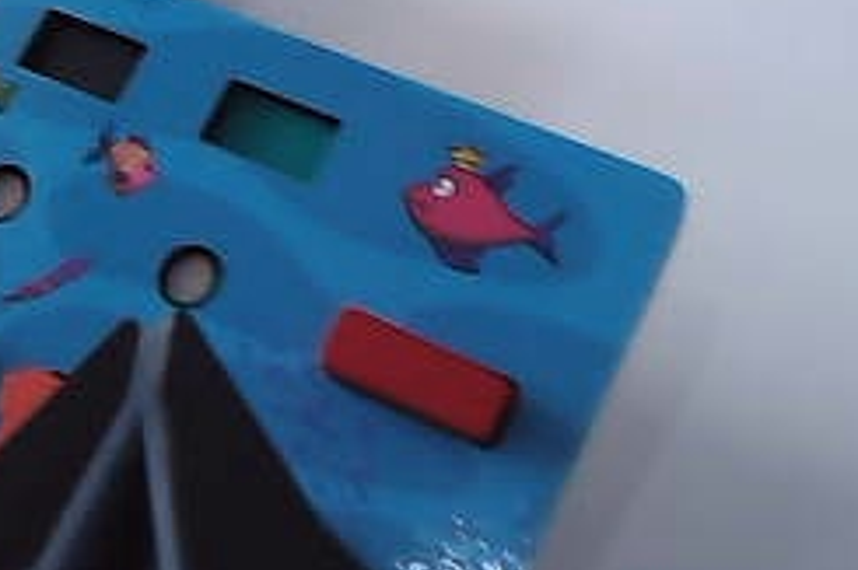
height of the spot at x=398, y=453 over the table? Relative to the table, the height of the spot at x=398, y=453 is 1.8 in.
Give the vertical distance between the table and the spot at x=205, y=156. Relative to the table, the height of the spot at x=205, y=156 is 2.3 in.
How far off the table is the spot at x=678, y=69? Measured up from the table, the spot at x=678, y=69 is at 0.0 in.
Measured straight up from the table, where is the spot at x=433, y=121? Measured up from the table, the spot at x=433, y=121 is at 2.6 in.
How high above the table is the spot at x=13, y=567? The spot at x=13, y=567 is 8.7 in above the table.
